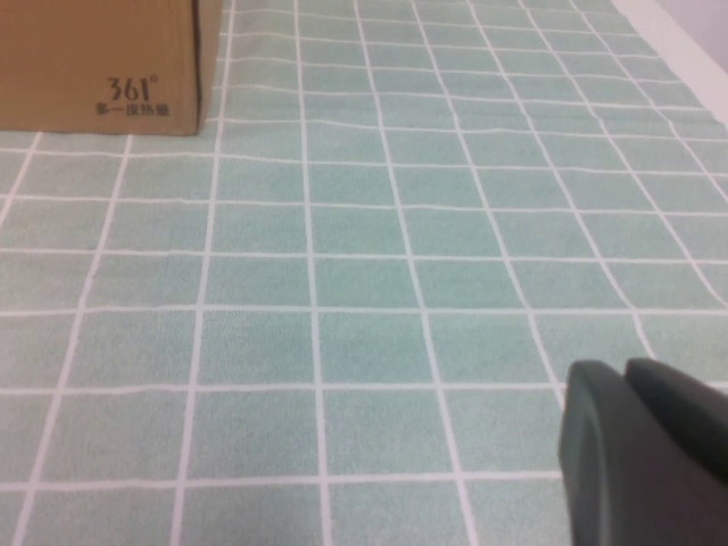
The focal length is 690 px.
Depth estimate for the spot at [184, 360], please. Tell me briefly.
Approximately 27.7 centimeters.
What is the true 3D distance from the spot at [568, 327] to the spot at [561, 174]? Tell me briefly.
Looks like 12.2 centimeters.
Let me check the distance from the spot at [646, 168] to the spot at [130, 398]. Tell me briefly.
Looks like 31.6 centimeters.
